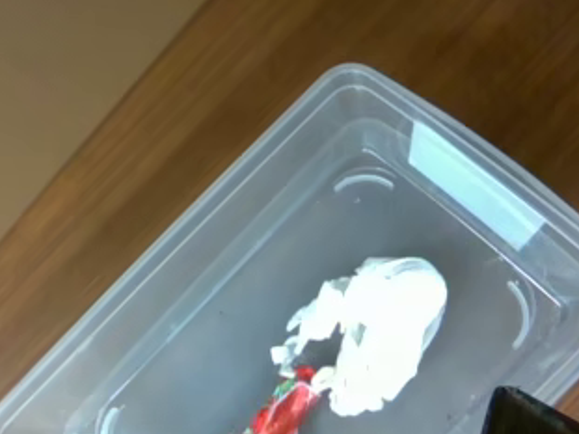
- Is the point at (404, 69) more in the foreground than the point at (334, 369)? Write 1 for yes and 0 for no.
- 0
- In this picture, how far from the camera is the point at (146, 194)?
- The camera is 46.0 cm from the point at (146, 194).
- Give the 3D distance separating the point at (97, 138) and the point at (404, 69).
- I'd say 24.4 cm.
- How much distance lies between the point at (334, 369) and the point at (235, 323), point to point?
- 7.6 cm or so.
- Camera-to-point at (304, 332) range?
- Approximately 39.7 cm.
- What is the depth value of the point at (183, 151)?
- Roughly 46.3 cm.
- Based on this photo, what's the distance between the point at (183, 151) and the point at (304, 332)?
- The distance is about 16.8 cm.
